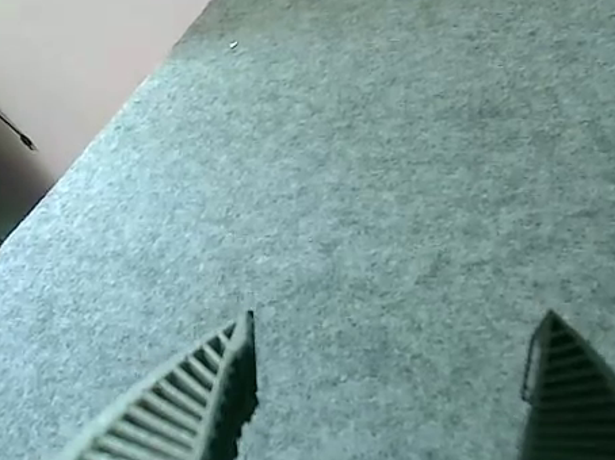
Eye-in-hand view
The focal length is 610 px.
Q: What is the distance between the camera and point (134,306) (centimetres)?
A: 32.2 cm
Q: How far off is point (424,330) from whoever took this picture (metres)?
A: 0.244 m
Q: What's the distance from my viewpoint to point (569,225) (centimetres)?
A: 24.9 cm
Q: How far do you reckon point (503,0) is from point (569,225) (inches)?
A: 7.2 in
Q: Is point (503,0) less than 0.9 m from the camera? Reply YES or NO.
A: YES
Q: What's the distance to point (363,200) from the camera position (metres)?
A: 0.305 m
